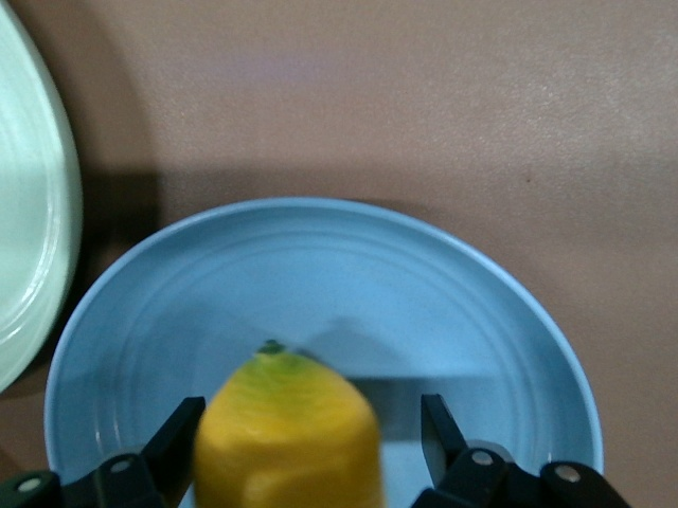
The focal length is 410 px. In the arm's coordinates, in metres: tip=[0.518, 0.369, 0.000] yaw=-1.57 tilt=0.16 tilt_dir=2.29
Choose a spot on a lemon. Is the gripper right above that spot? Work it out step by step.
Lemon: pixel (288, 434)
Spot straight below the gripper: (315, 403)
Error right in the image: about 0.003 m
Error up in the image: about 0.024 m, ignoring height (the point only appears below the landing spot because of the viewpoint)
Image right, in the arm's axes = (cos(yaw), sin(yaw)) = (cos(-1.57), sin(-1.57)) = (0.001, -1.000)
Image up, in the arm's axes = (-sin(yaw), cos(yaw)) = (1.000, 0.001)
Move = error right * image right + error up * image up = 0.003 * (0.001, -1.000) + 0.024 * (1.000, 0.001) = (0.024, -0.003) m
Goal = tip + move = (0.518, 0.369) + (0.024, -0.003) = (0.542, 0.366) m
Length of the move = sqrt(0.024^2 + (-0.003)^2) = 0.024 m
Lined up (within 0.02 m)? 0.024 >= 0.02, so no
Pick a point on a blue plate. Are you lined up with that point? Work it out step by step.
Blue plate: pixel (361, 286)
Spot straight below the gripper: (315, 403)
Error right in the image: about 0.020 m
Error up in the image: about 0.053 m
Image right, in the arm's axes = (cos(yaw), sin(yaw)) = (cos(-1.57), sin(-1.57)) = (0.001, -1.000)
Image up, in the arm's axes = (-sin(yaw), cos(yaw)) = (1.000, 0.001)
Move = error right * image right + error up * image up = 0.020 * (0.001, -1.000) + 0.053 * (1.000, 0.001) = (0.053, -0.020) m
Goal = tip + move = (0.518, 0.369) + (0.053, -0.020) = (0.571, 0.349) m
Length of the move = sqrt(0.053^2 + (-0.020)^2) = 0.057 m
Lined up (within 0.02 m)? 0.057 >= 0.02, so no
